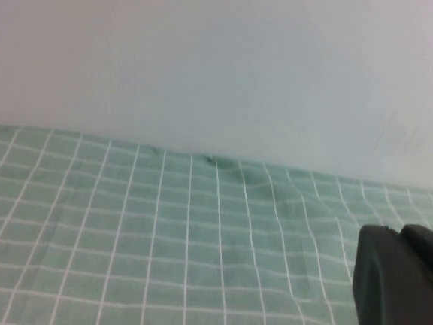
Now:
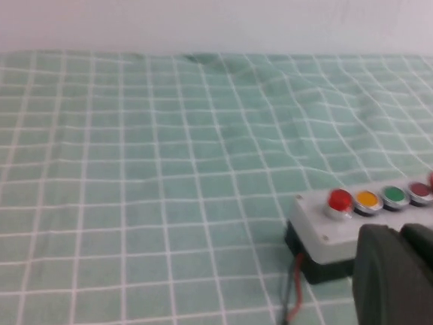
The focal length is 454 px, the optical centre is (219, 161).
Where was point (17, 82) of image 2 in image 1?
[25, 162]
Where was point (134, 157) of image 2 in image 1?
[124, 273]
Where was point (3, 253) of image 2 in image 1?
out of view
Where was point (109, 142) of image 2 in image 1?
[101, 250]
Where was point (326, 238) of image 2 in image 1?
out of view
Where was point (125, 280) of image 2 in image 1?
out of view
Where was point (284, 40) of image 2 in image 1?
[307, 157]
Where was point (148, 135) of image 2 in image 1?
[144, 247]
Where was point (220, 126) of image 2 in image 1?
[223, 247]
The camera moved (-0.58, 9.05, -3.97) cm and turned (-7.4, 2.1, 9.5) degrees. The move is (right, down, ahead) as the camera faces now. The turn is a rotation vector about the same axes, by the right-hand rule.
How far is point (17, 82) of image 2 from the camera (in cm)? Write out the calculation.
Match in image 1: (25, 162)
Lens distortion: small
Corrected for the turn = (25, 162) rotated by (7.4, -2.1, -9.5) degrees = (2, 137)
Disparity in y = 137 - 82 = 55 px
Pixels from centre = 137 - 161 = -24 px
Depth = (focal length * move down - pixels from centre * move ahead) / disparity = (454 * 9.05 - (-24) * (-3.97)) / 55 = (4108.7 - 95.28) / 55 = 4013.42 / 55 = 73.0 cm
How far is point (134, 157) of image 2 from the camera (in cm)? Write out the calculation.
Match in image 1: (124, 273)
Lens distortion: small
Corrected for the turn = (124, 273) rotated by (7.4, -2.1, -9.5) degrees = (124, 228)
Disparity in y = 228 - 157 = 71 px
Pixels from centre = 228 - 161 = 67 px
Depth = (focal length * move down - pixels from centre * move ahead) / disparity = (454 * 9.05 - 67 * (-3.97)) / 71 = (4108.7 - (-265.99)) / 71 = 4374.69 / 71 = 61.6 cm
